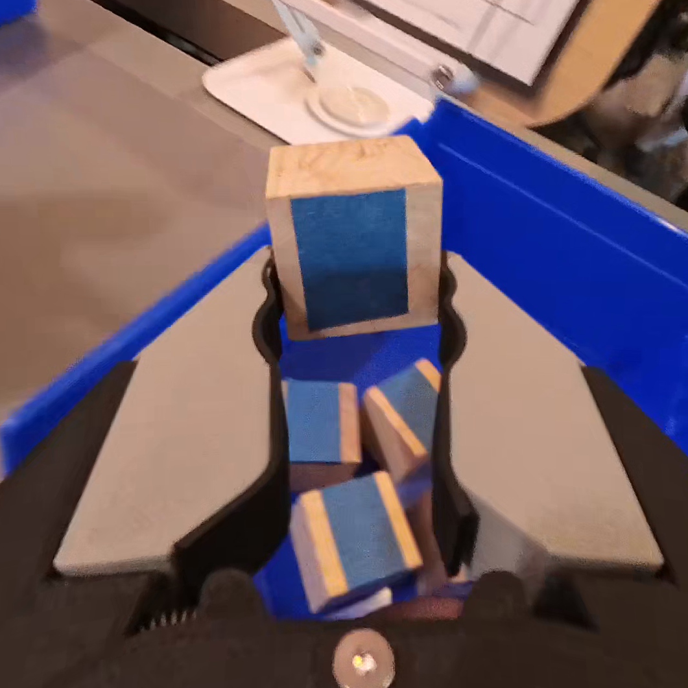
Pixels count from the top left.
### Which one is more distant from the lens: the spot at pixel x=98, y=195 or the spot at pixel x=478, y=410?
a. the spot at pixel x=98, y=195 b. the spot at pixel x=478, y=410
a

### Work out which of the spot at pixel x=495, y=19 and the spot at pixel x=310, y=605 is closer to the camera.
a. the spot at pixel x=495, y=19 b. the spot at pixel x=310, y=605
b

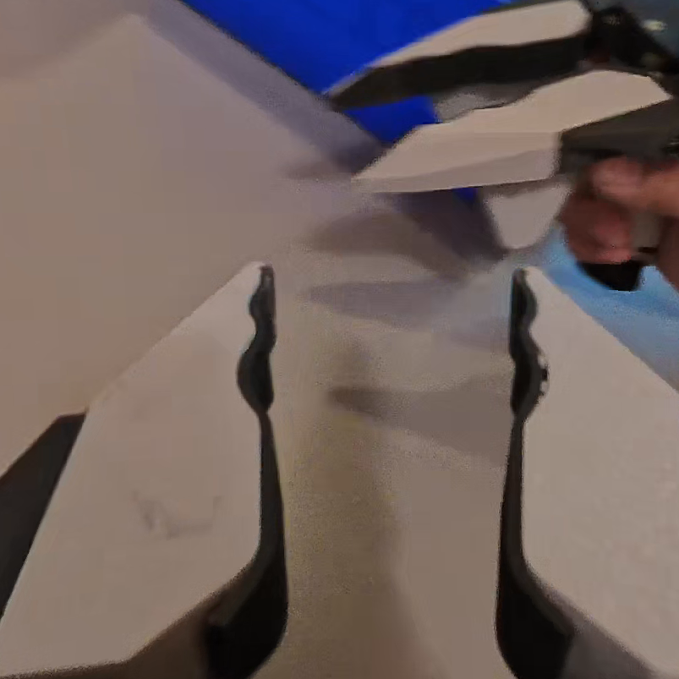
### Which one is more distant from the lens: the spot at pixel x=349, y=295 or the spot at pixel x=78, y=328?
a. the spot at pixel x=78, y=328 b. the spot at pixel x=349, y=295
b

### Work out which of the spot at pixel x=35, y=19 and the spot at pixel x=402, y=668 is closer to the camera.
a. the spot at pixel x=35, y=19 b. the spot at pixel x=402, y=668
b

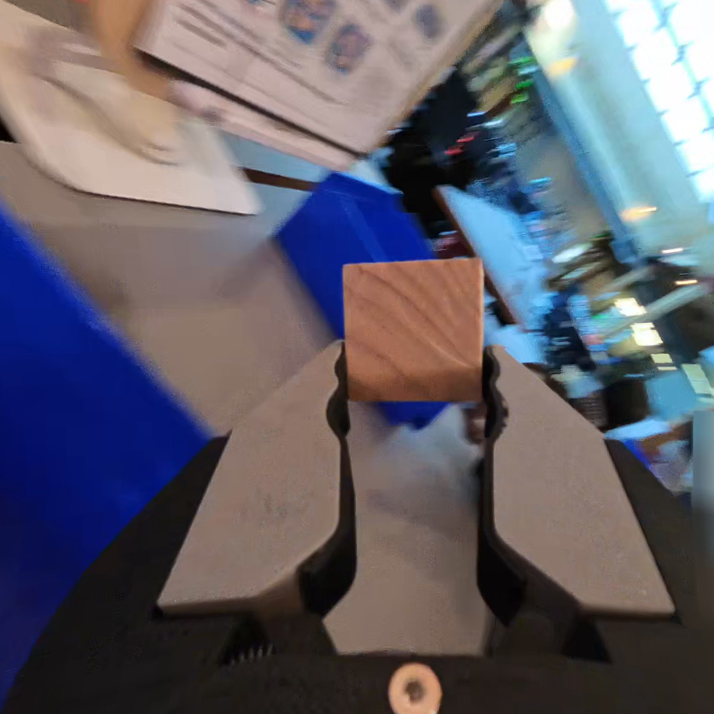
### Which one is more distant from the lens: the spot at pixel x=42, y=151 or the spot at pixel x=416, y=284?
a. the spot at pixel x=42, y=151 b. the spot at pixel x=416, y=284
a

### Work out which of the spot at pixel x=627, y=559 and the spot at pixel x=151, y=423 is closer to the camera.
a. the spot at pixel x=151, y=423 b. the spot at pixel x=627, y=559
b

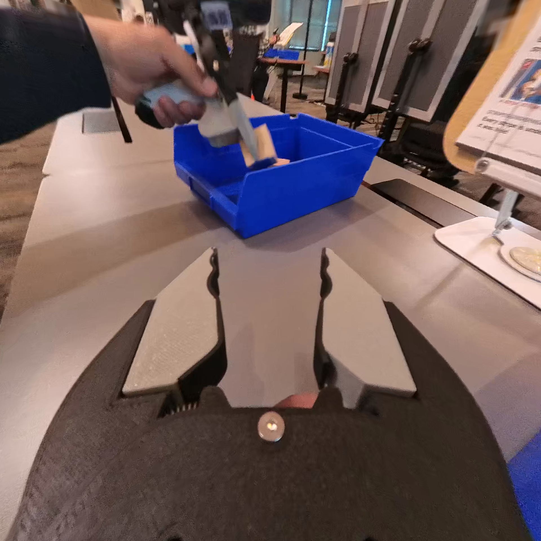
### Which one is more distant from the lens: the spot at pixel x=142, y=175 or the spot at pixel x=538, y=341?
a. the spot at pixel x=538, y=341 b. the spot at pixel x=142, y=175
b

### Work out which of the spot at pixel x=227, y=280 and the spot at pixel x=453, y=10 is closer to the camera.
a. the spot at pixel x=453, y=10 b. the spot at pixel x=227, y=280
b

